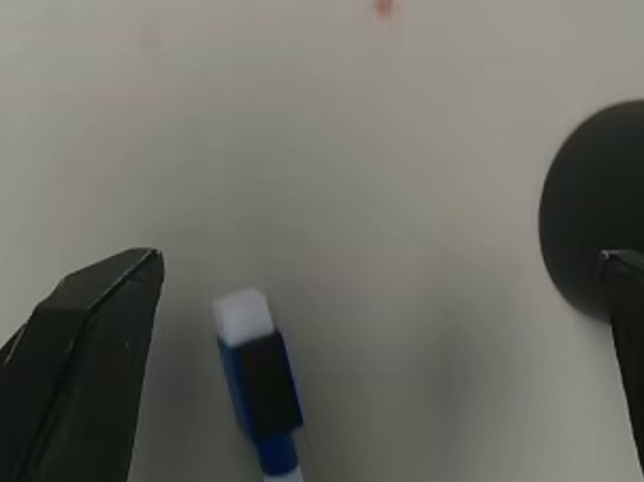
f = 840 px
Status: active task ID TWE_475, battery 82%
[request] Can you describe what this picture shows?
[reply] Two dark gripper fingers are spread apart above a pale surface, with a blue, black and white marker-like object between them and a dark rounded object at the right.
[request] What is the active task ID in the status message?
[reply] TWE_475
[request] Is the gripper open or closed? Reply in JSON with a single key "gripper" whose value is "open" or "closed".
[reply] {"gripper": "open"}
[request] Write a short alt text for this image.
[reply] A gripper's view of a blue and white marker-like object on a pale surface.
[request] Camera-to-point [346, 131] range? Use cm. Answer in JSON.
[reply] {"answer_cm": 19}
